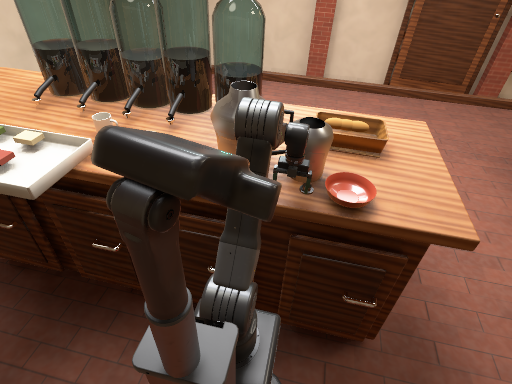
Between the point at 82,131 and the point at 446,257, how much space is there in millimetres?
2462

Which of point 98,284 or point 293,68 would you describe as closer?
point 98,284

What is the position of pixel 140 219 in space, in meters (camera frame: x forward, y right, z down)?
(0.236, -0.088, 0.021)

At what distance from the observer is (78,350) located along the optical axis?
1637 millimetres

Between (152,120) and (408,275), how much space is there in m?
1.438

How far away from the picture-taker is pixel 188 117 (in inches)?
66.12

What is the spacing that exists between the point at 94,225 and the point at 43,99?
0.880 meters

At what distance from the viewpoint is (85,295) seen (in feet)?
6.187

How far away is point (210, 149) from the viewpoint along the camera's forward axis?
28.1cm

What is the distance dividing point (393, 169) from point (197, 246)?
93.7cm

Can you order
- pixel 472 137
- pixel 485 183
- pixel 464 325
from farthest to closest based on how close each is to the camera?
1. pixel 472 137
2. pixel 485 183
3. pixel 464 325

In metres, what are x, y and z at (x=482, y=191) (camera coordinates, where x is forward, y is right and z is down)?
(2.877, 2.102, -0.005)

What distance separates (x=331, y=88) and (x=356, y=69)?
1.996 feet

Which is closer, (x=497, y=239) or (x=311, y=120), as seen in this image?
(x=311, y=120)

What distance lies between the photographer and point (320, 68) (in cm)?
491.5

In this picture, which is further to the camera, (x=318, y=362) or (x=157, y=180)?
(x=318, y=362)

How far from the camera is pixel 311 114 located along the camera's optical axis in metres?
1.774

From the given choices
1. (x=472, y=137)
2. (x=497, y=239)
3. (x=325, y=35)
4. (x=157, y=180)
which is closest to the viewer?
(x=157, y=180)

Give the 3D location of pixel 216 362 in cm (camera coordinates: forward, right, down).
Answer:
(43.4, -5.5, 23.9)

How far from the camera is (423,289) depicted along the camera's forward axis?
2020 mm

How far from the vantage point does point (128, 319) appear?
70.07 inches

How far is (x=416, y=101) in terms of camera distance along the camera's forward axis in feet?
14.806

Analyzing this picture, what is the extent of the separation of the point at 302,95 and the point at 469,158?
88.86 inches
